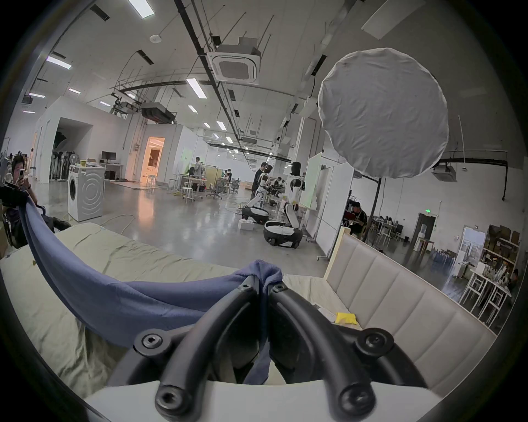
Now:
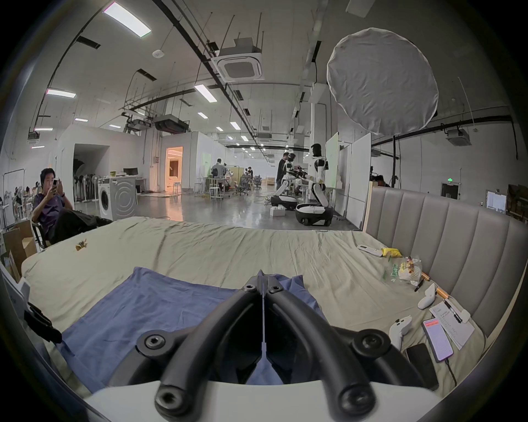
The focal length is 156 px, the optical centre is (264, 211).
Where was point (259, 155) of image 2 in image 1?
[242, 158]
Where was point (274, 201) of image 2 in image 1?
[244, 212]
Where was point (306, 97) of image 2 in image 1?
[298, 110]
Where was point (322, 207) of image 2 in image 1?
[292, 228]
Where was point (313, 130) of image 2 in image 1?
[298, 144]
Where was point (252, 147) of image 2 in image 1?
[236, 150]
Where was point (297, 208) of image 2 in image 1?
[266, 226]
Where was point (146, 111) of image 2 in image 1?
[136, 95]
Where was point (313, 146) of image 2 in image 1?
[293, 164]
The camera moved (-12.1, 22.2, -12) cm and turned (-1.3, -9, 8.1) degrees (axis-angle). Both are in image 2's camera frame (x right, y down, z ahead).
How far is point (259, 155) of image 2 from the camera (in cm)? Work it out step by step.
Same point in image 1: (242, 158)
Lens distortion: small
Corrected for the turn = (242, 158) rotated by (1.3, 9, -8.1) degrees = (259, 157)
Parallax in y = 157 - 155 = 2 px, too small to triangulate
Depth by eye: about 724.0 cm
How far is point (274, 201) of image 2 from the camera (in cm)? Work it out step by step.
Same point in image 1: (244, 212)
Lens distortion: small
Corrected for the turn = (244, 212) rotated by (1.3, 9, -8.1) degrees = (269, 210)
Parallax in y = 210 - 201 = 9 px, too small to triangulate
Depth by eye: about 413.9 cm
